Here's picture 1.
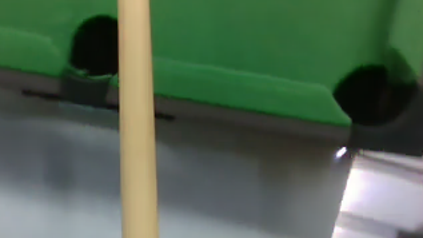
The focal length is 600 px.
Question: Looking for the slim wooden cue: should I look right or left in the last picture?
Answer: Left.

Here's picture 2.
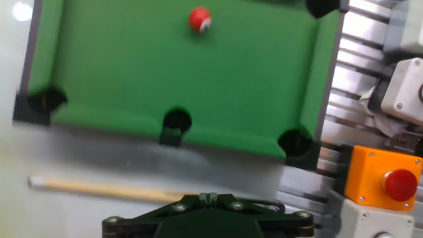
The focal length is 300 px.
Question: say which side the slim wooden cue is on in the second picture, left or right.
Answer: Left.

